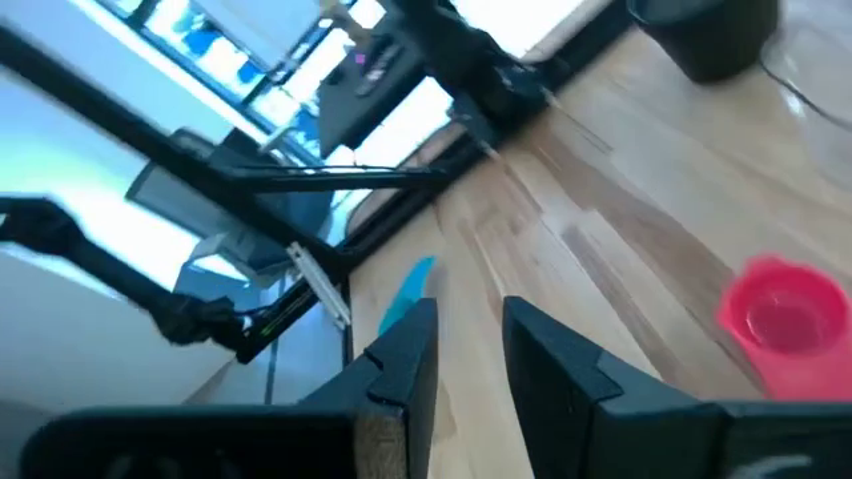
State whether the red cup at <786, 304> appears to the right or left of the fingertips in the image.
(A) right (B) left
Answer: (A) right
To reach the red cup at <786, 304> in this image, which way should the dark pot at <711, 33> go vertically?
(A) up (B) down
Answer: (B) down
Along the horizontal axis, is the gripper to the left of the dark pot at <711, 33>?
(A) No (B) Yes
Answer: (B) Yes
